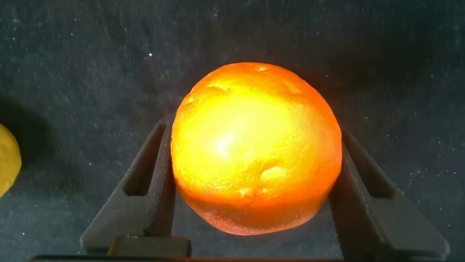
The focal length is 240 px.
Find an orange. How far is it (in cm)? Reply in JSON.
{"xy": [257, 140], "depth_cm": 7.6}
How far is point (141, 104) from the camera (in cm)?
13.0
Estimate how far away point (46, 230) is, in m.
0.176
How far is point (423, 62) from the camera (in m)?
0.119
